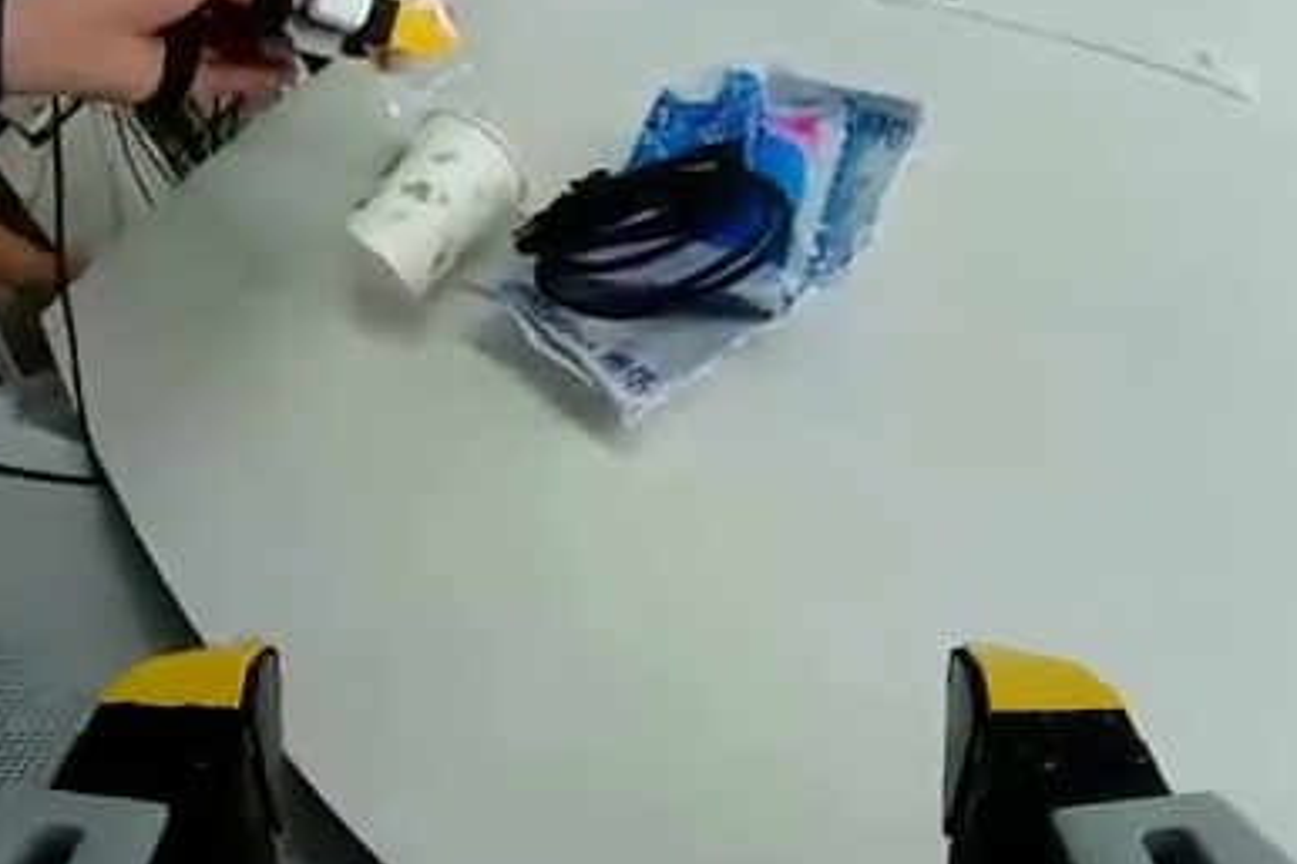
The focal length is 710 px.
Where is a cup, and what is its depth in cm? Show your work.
Pixel: (451, 189)
Opposite edges: (401, 161), (480, 240)
Size in pixels = √((480 - 401)² + (240 - 161)²) = 112 px
True size ≈ 5.3 cm
Depth = focal length · true size / size in pixels = 710 · 5.3 / 112 = 33.6 cm
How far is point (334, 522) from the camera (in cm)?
26.7
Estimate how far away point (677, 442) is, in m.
0.254
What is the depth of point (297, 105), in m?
0.580
